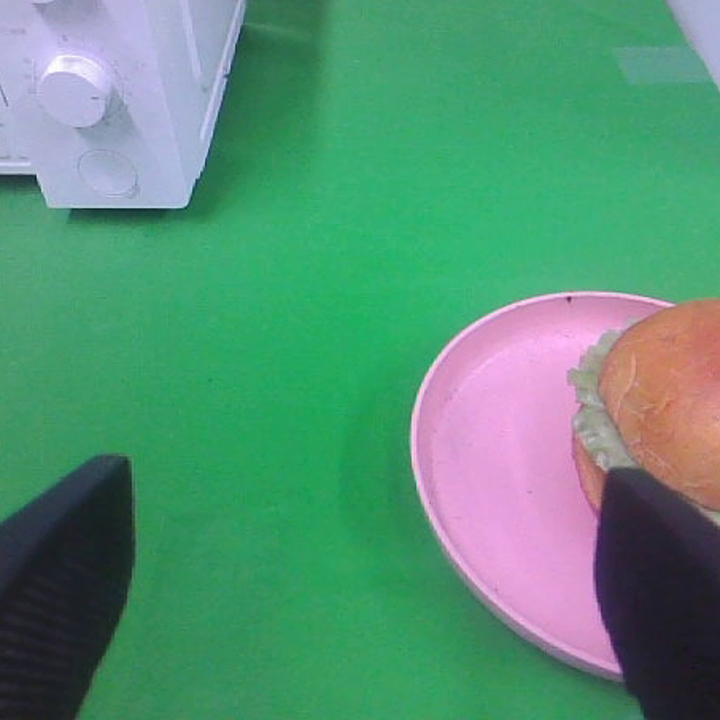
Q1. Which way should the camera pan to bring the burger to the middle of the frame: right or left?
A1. Right.

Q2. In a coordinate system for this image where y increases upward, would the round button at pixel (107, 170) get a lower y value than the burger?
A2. No.

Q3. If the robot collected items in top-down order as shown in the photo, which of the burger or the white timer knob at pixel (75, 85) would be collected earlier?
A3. The white timer knob.

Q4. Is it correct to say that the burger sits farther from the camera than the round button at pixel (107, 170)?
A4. No.

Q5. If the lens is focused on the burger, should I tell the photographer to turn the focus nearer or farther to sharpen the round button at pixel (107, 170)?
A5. Farther.

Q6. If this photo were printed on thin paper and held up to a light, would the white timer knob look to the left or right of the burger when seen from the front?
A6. Left.

